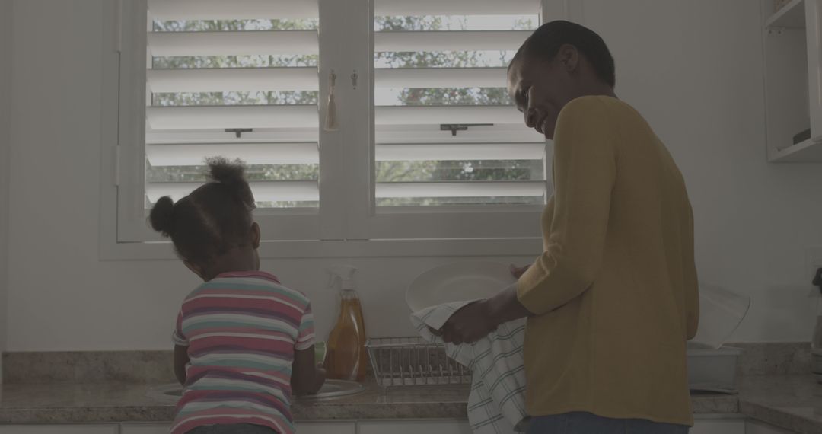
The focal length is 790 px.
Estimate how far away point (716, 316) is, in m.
1.667
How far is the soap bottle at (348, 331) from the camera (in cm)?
191.8
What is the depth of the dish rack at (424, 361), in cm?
184.3
